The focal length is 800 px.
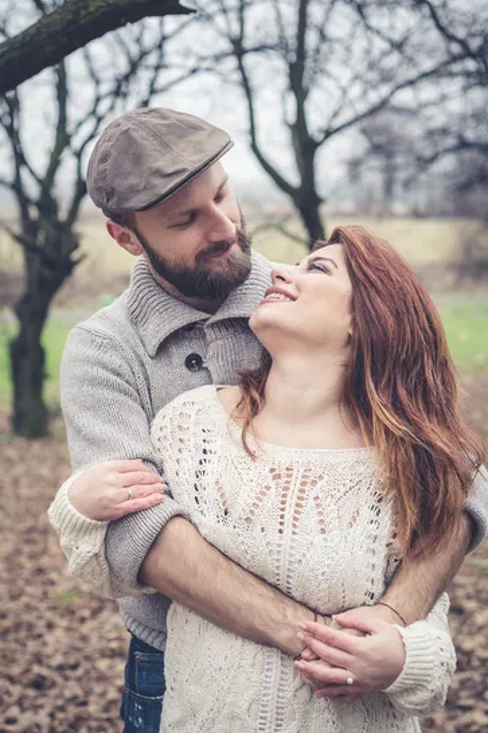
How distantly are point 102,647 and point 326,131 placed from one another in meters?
5.49

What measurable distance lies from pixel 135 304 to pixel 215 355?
30 centimetres

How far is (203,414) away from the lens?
7.21 feet

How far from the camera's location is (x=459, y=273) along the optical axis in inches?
1005

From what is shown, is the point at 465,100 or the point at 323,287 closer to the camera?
the point at 323,287

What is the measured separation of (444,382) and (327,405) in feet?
1.17

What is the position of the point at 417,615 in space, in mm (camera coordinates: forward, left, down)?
(1988, -434, 622)

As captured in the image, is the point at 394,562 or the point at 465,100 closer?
the point at 394,562

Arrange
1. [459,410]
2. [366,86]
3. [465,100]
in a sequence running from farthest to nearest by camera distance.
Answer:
[465,100]
[366,86]
[459,410]

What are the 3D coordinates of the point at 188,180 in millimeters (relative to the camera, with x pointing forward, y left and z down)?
(2316, 160, -539)

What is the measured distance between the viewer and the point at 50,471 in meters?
9.43

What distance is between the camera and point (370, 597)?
1.98 metres

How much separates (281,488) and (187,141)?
106cm

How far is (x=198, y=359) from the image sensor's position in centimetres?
242

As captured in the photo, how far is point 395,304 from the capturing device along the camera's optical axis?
217 centimetres

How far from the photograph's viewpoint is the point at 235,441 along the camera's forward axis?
2.12 m

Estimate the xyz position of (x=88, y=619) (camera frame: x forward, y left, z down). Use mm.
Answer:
(5942, 1172, 1899)

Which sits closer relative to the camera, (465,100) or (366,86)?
(366,86)

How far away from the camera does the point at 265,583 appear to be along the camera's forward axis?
200cm

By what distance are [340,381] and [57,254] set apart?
7.93 meters

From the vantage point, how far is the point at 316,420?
214 cm

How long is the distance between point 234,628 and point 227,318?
3.02 feet

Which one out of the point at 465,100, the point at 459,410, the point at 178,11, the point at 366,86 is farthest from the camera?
the point at 465,100
